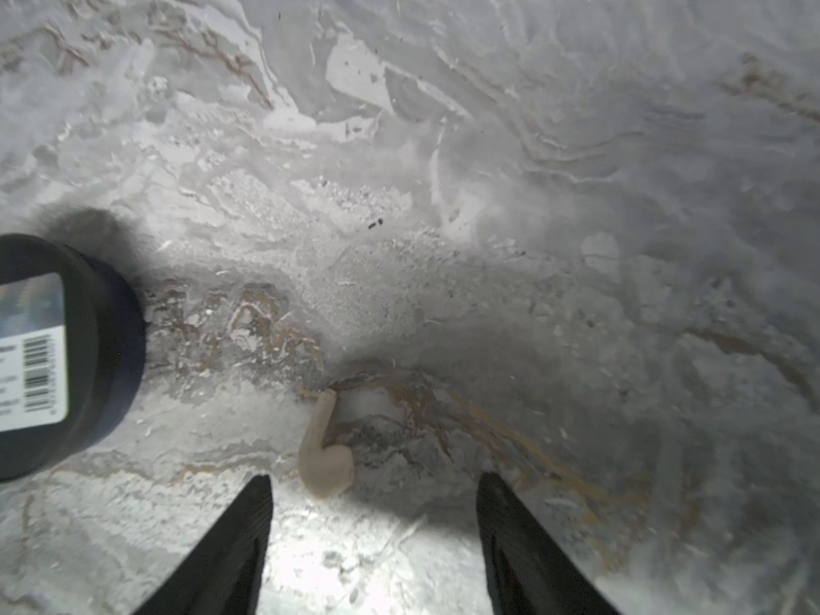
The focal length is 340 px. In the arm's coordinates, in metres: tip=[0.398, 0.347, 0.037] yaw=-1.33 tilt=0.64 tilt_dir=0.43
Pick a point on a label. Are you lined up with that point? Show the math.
Label: pixel (0, 325)
Where the gripper would land if lowered vertically: (388, 470)
Error right in the image ~ -0.136 m
Error up in the image ~ 0.045 m
Image right, in the arm's axes = (cos(yaw), sin(yaw)) = (cos(-1.33), sin(-1.33)) = (0.238, -0.971)
Image up, in the arm's axes = (-sin(yaw), cos(yaw)) = (0.971, 0.238)
Move = error right * image right + error up * image up = -0.136 * (0.238, -0.971) + 0.045 * (0.971, 0.238) = (0.011, 0.143) m
Goal = tip + move = (0.398, 0.347) + (0.011, 0.143) = (0.409, 0.490) m
Length of the move = sqrt(0.011**2 + 0.143**2) = 0.143 m
Lined up (within 0.02 m)? 0.143 >= 0.02, so no
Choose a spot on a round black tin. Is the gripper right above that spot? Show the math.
Round black tin: pixel (100, 314)
Where the gripper would land if lowered vertically: (388, 470)
Error right in the image ~ -0.098 m
Error up in the image ~ 0.049 m
Image right, in the arm's axes = (cos(yaw), sin(yaw)) = (cos(-1.33), sin(-1.33)) = (0.238, -0.971)
Image up, in the arm's axes = (-sin(yaw), cos(yaw)) = (0.971, 0.238)
Move = error right * image right + error up * image up = -0.098 * (0.238, -0.971) + 0.049 * (0.971, 0.238) = (0.024, 0.107) m
Goal = tip + move = (0.398, 0.347) + (0.024, 0.107) = (0.422, 0.454) m
Length of the move = sqrt(0.024**2 + 0.107**2) = 0.110 m
Lined up (within 0.02 m)? 0.110 >= 0.02, so no
